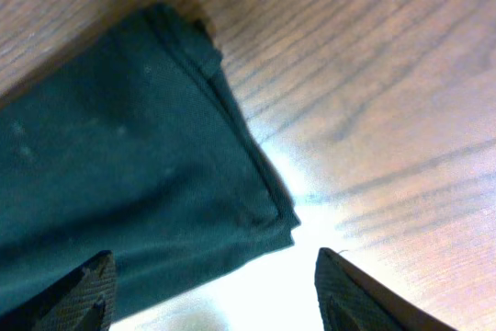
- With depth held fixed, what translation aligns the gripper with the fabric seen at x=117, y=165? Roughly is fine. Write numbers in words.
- five centimetres left and one centimetre up
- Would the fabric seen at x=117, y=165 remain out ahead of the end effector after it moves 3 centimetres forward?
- yes
